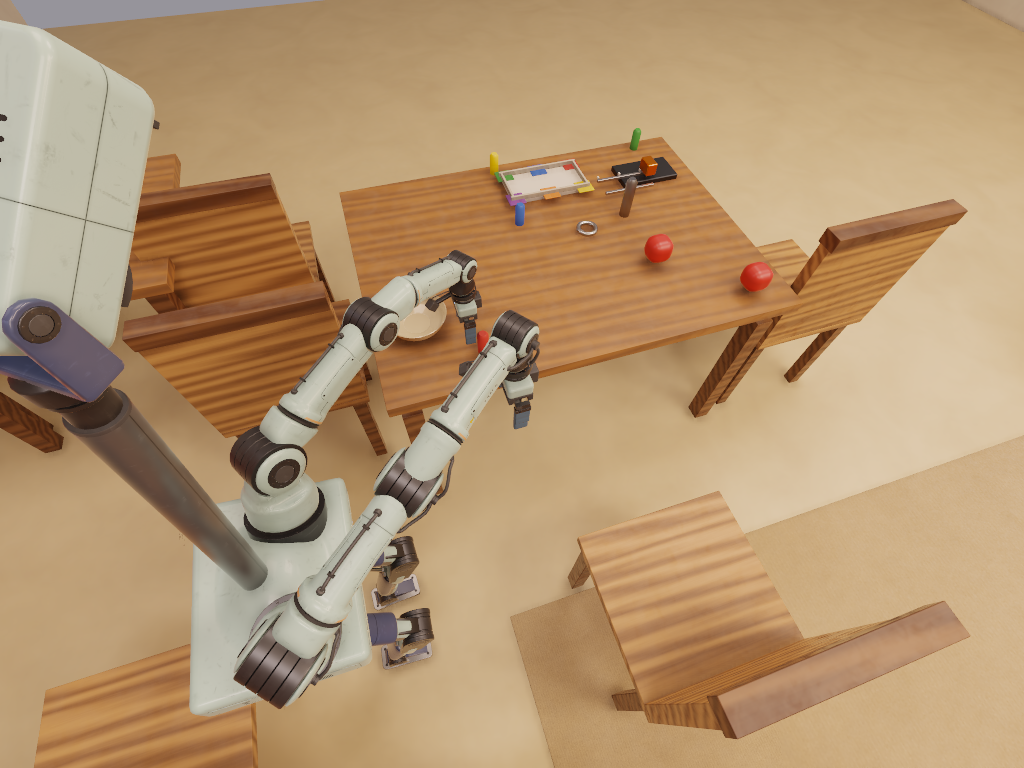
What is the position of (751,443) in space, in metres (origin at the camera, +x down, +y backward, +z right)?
(0.252, -2.098, 1.014)

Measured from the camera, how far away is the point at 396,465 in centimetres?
75.8

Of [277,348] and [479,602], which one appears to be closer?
[277,348]

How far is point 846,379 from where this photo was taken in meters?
2.290

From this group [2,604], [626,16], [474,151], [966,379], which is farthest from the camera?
[626,16]

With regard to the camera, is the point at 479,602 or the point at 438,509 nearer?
the point at 479,602

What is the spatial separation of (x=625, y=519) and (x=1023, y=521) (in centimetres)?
155.5

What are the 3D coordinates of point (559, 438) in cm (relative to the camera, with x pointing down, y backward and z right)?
(23.0, -209.0, 20.0)

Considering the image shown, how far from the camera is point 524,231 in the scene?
1692 millimetres

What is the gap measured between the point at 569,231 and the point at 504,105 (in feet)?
7.721

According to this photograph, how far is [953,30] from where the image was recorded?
437.4 centimetres

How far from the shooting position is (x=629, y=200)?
66.28 inches

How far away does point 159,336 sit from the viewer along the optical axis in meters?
1.168

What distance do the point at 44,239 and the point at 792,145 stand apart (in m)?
4.012

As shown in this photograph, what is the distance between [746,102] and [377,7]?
3249 millimetres

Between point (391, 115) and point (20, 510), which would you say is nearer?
point (20, 510)

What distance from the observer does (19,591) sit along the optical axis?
5.642ft

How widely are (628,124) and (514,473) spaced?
270.5 centimetres

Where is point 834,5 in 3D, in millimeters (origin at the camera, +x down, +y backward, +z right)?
(-3524, -4614, 3003)

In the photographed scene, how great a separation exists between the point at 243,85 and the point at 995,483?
4942 mm

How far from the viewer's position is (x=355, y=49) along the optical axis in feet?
12.906

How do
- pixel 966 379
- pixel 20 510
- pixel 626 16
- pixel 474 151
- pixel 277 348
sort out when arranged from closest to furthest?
pixel 277 348
pixel 20 510
pixel 966 379
pixel 474 151
pixel 626 16

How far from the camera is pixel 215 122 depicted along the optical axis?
3.327 m
